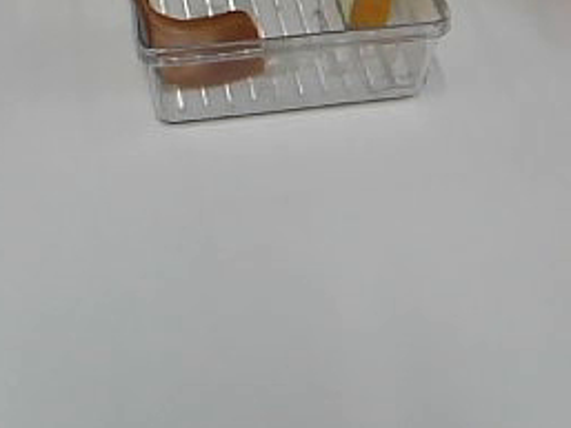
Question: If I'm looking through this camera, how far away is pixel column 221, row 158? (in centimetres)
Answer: 47.0 centimetres

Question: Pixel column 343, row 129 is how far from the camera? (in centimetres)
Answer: 48.3 centimetres

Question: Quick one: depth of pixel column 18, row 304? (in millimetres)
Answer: 421 millimetres

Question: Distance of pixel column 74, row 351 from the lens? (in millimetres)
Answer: 409 millimetres

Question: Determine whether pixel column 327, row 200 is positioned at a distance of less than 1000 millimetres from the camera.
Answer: yes

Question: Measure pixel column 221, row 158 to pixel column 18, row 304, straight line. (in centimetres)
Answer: 10.6 centimetres

